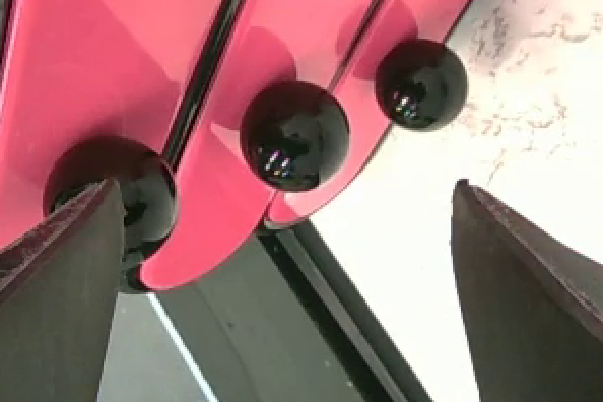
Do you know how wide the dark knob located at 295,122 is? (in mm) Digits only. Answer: 29
